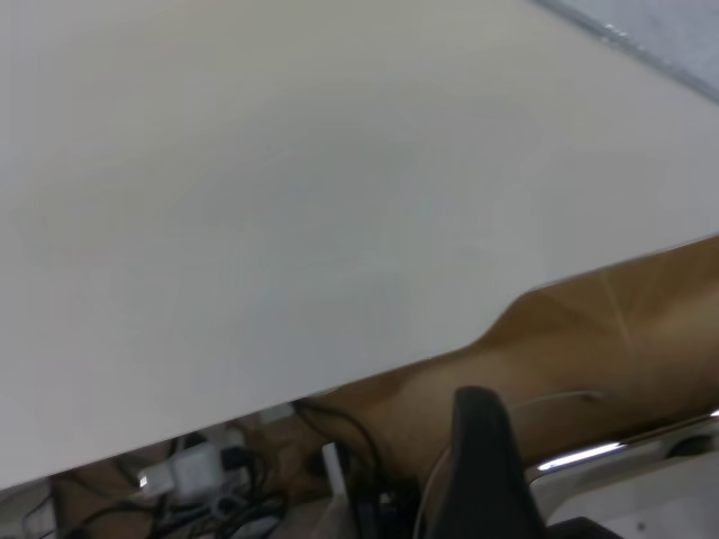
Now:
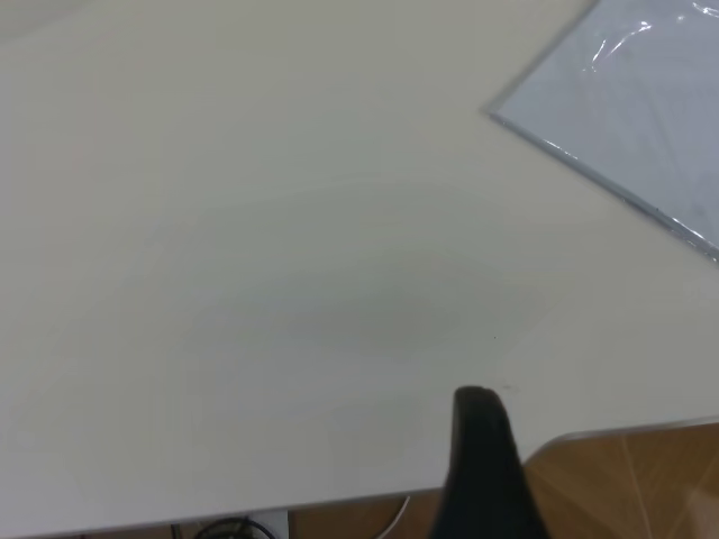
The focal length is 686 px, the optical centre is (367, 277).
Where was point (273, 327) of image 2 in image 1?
[221, 228]
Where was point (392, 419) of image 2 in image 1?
[360, 303]
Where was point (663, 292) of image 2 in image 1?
[617, 120]
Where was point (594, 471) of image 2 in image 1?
hidden
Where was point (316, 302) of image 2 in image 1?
[260, 194]
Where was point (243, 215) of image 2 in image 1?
[159, 106]
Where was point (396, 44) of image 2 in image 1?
out of view
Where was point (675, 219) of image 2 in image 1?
[626, 34]
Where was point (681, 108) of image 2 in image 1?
out of view
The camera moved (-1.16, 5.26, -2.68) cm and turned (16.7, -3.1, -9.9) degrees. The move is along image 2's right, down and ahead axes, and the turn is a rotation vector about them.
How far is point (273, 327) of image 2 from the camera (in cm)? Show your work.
Same point in image 1: (221, 228)
Lens distortion: small
Corrected for the turn = (221, 228) rotated by (-16.7, 3.1, 9.9) degrees = (251, 407)
Parallax in y = 407 - 327 = 80 px
Pixels from centre = 407 - 277 = 130 px
Depth = (focal length × move down - pixels from centre × move ahead) / parallax = (686 × 5.26 - 130 × (-2.68)) / 80 = (3608.36 - (-348.4)) / 80 = 3956.76 / 80 = 49.5 cm
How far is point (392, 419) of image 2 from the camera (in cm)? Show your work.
Same point in image 1: (360, 303)
Lens distortion: small
Corrected for the turn = (360, 303) rotated by (-16.7, 3.1, 9.9) degrees = (375, 512)
Parallax in y = 512 - 419 = 93 px
Pixels from centre = 512 - 277 = 235 px
Depth = (focal length × move down - pixels from centre × move ahead) / parallax = (686 × 5.26 - 235 × (-2.68)) / 93 = (3608.36 - (-629.8)) / 93 = 4238.16 / 93 = 45.6 cm
